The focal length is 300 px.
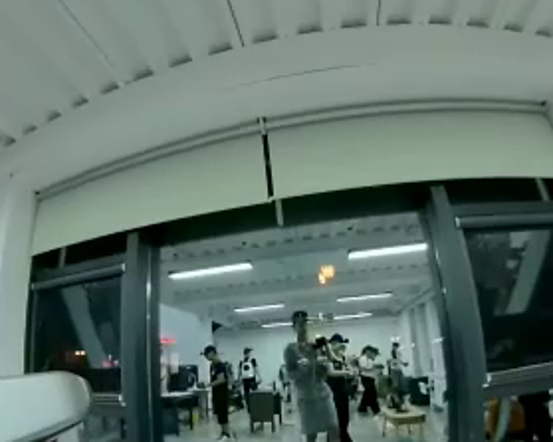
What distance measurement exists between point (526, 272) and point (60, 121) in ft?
9.239

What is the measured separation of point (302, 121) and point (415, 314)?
4.474 metres

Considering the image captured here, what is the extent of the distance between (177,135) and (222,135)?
27.3cm

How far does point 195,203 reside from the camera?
1.589 metres

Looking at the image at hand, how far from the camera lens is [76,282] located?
62.64 inches

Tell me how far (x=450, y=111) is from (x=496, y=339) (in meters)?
1.220

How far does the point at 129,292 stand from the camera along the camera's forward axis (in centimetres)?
146.9

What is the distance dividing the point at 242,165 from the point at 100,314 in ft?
3.897

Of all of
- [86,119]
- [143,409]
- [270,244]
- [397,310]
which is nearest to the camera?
[143,409]

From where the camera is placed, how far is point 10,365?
128.7 centimetres

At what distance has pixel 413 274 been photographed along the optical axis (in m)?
4.812

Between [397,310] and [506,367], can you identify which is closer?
[506,367]

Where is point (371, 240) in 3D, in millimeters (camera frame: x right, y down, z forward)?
(1258, 229, 3934)

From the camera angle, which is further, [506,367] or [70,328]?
[70,328]

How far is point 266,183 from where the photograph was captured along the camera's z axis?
5.148 feet

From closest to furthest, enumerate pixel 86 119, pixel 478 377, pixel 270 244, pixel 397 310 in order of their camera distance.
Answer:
pixel 478 377 → pixel 86 119 → pixel 270 244 → pixel 397 310

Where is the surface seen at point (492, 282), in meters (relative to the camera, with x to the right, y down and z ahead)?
(1.052, 0.236, 1.279)

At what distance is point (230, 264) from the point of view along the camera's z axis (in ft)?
12.342

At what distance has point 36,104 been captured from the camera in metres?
1.595

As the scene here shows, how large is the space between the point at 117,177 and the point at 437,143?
183.4 cm

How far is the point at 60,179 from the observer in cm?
183.3

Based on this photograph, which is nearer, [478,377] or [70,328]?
[478,377]

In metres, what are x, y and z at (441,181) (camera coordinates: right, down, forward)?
(0.826, -0.231, 1.475)
